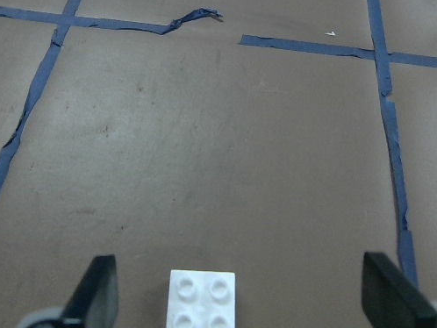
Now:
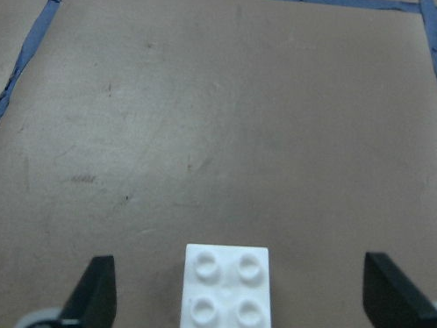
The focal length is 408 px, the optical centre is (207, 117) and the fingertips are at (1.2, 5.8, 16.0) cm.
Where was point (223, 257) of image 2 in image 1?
[199, 281]
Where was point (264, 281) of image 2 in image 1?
[231, 300]
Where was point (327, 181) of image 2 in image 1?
[287, 213]
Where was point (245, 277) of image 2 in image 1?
[216, 297]
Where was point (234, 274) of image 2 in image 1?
[208, 294]
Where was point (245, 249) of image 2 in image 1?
[217, 274]
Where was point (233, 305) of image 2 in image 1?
[206, 319]
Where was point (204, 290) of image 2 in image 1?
[184, 307]
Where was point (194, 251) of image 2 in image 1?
[176, 276]
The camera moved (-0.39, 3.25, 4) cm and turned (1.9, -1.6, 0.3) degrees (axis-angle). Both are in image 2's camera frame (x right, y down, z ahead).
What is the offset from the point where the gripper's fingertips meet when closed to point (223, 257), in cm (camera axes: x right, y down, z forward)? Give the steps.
Same point in image 1: (199, 281)
Lens distortion: small
With the camera's turn undone = (199, 281) rotated by (-1.9, 1.6, -0.3) degrees = (211, 297)
Disparity in y = 297 - 257 = 40 px
Pixels from centre = 297 - 117 = 180 px
Depth = (focal length · move down - pixels from centre · move ahead) / disparity = (408 · 3.25 - 180 · 4) / 40 = (1326 - 720) / 40 = 606 / 40 = 15.2 cm
Right of the camera = (x - centre x) · depth / focal length = (223 - 207) · 15.2 / 408 = 0.6 cm
Down from the camera = (y - centre y) · depth / focal length = (257 - 117) · 15.2 / 408 = 5.2 cm
From the fingertips = (right, down, depth) - fingertips = (0.6, 5.2, 15.2) - (1.2, 5.8, 16.0) = (-0.6, -0.6, -0.8) cm
Between the fingers? yes
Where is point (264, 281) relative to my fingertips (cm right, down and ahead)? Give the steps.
Same point in image 1: (231, 300)
Lens distortion: small
With the camera's turn undone = (231, 300) rotated by (-1.9, 1.6, -0.3) degrees = (244, 317)
Disparity in y = 317 - 281 = 36 px
Pixels from centre = 317 - 117 = 200 px
Depth = (focal length · move down - pixels from centre · move ahead) / disparity = (408 · 3.25 - 200 · 4) / 36 = (1326 - 800) / 36 = 526 / 36 = 14.6 cm
Right of the camera = (x - centre x) · depth / focal length = (264 - 207) · 14.6 / 408 = 2.0 cm
Down from the camera = (y - centre y) · depth / focal length = (281 - 117) · 14.6 / 408 = 5.9 cm
From the fingertips = (right, down, depth) - fingertips = (2.0, 5.9, 14.6) - (1.2, 5.8, 16.0) = (0.8, 0.1, -1.4) cm
Between the fingers? yes
